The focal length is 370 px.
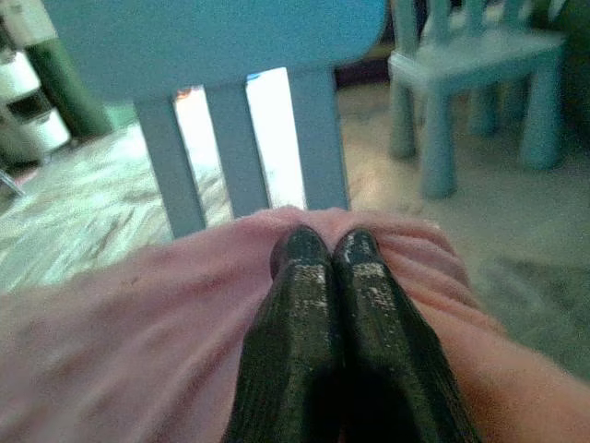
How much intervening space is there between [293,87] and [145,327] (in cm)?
30.9

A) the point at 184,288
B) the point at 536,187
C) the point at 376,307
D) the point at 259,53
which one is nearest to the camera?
the point at 376,307

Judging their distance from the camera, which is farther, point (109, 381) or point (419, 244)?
point (419, 244)

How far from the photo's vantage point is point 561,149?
0.946 m

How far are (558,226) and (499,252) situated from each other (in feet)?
0.469

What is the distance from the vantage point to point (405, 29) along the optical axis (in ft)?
3.175

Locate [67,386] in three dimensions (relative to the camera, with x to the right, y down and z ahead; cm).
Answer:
(-6.0, 4.5, 9.8)

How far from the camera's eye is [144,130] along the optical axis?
430mm

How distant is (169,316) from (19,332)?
0.047 m

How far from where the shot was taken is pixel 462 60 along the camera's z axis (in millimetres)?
851

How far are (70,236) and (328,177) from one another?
3.748ft

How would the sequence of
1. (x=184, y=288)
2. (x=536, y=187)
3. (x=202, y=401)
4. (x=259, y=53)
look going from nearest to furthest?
(x=202, y=401), (x=184, y=288), (x=259, y=53), (x=536, y=187)

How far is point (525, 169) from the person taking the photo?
93.8 cm

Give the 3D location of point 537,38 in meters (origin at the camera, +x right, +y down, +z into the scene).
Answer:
(0.549, -0.401, 0.859)

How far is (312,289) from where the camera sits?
0.226 ft

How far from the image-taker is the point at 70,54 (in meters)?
0.412

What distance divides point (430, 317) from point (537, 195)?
3.034ft

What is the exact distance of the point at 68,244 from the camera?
3.884ft

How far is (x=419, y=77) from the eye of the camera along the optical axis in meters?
0.847

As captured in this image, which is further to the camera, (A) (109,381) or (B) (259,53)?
(B) (259,53)

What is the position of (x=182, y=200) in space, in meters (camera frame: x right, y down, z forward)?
(-0.138, -0.017, 0.451)

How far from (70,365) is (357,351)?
0.084 m

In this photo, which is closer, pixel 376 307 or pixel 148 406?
pixel 376 307
